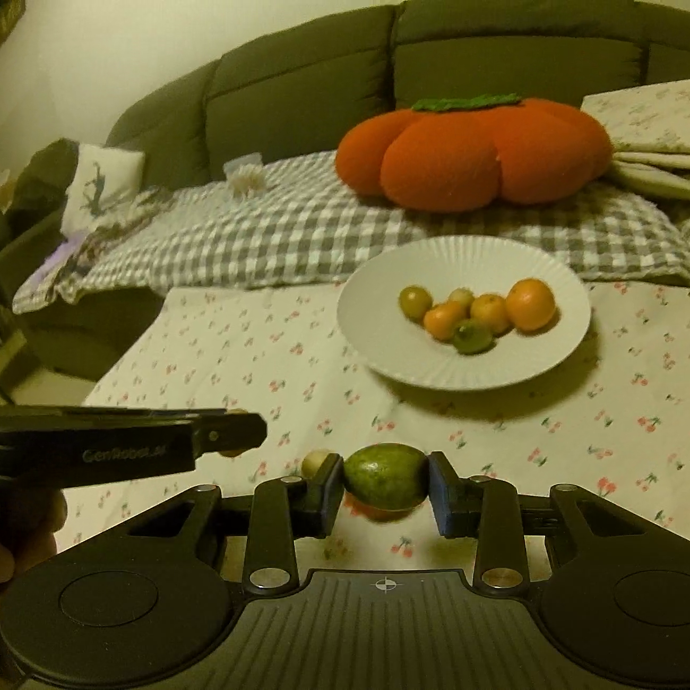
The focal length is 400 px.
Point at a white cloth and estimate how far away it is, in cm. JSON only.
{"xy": [679, 398], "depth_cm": 23.7}
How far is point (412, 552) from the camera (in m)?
0.205
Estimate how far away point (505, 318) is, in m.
0.309
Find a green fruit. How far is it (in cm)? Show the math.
Pixel: (387, 476)
Edges: (385, 442), (385, 511)
Size in the image = 511 - 442 = 69 px
Real size: about 2.3 cm
Depth = focal length * real size / size in the image = 400 * 2.3 / 69 = 13.3 cm
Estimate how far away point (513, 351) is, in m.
0.288
